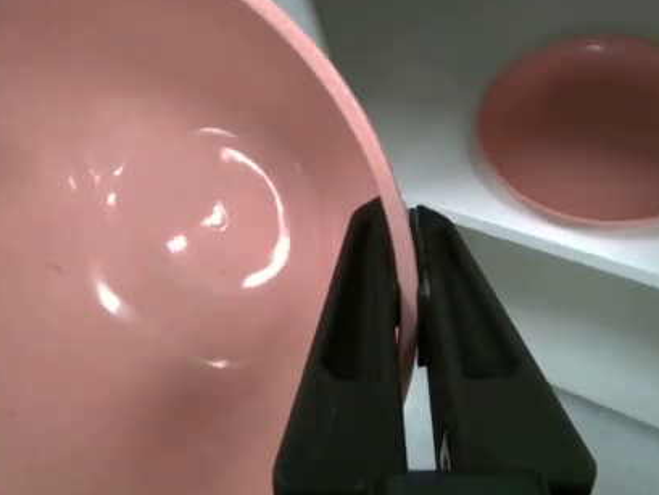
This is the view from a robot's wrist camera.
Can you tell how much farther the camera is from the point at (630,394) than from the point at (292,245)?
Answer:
14.6 in
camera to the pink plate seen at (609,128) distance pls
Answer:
14.2 in
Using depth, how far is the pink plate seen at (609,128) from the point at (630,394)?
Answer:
12.6 in
